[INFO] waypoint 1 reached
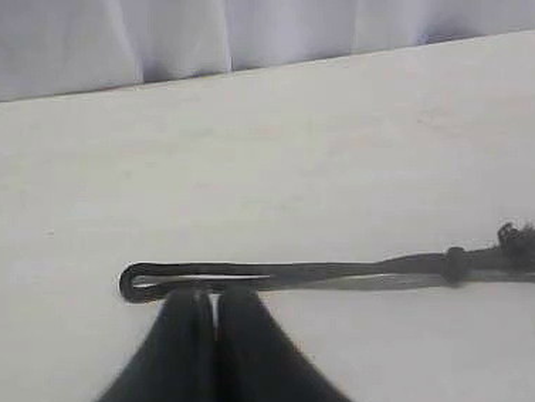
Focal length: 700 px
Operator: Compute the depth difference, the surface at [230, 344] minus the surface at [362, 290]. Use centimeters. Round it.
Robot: roughly -31cm
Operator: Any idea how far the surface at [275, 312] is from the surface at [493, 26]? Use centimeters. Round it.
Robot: roughly 43cm
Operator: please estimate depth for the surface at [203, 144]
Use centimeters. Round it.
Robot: roughly 56cm
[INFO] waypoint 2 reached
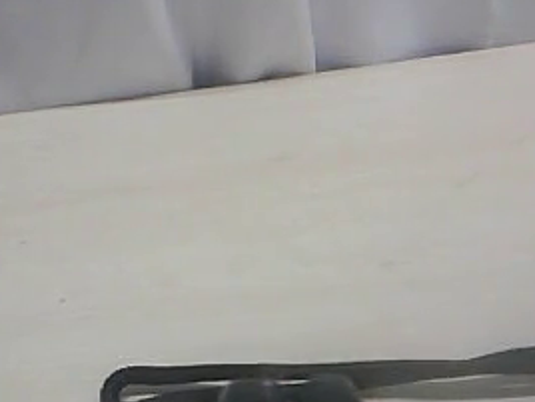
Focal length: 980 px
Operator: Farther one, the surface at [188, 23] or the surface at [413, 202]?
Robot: the surface at [188, 23]
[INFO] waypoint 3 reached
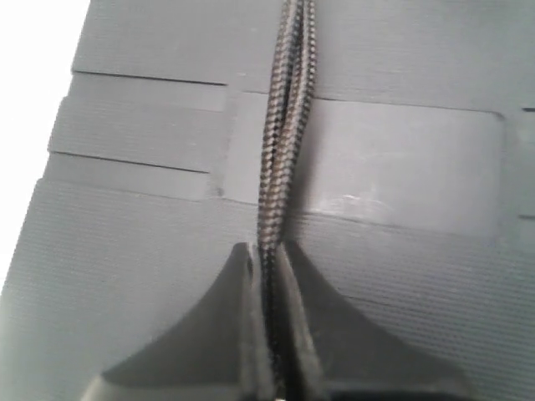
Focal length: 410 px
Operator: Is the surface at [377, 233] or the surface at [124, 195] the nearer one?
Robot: the surface at [377, 233]
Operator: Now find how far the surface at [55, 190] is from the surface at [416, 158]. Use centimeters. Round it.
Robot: roughly 14cm
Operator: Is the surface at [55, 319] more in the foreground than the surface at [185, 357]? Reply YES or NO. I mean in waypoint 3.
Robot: NO
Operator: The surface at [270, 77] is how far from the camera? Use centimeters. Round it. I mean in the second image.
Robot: roughly 68cm
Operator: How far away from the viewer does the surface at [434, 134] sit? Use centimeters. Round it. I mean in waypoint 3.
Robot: roughly 15cm
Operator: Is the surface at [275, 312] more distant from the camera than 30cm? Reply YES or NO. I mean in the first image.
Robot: YES
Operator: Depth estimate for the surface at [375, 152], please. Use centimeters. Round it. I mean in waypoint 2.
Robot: roughly 57cm
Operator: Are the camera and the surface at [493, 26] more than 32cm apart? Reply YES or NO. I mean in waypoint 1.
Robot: YES
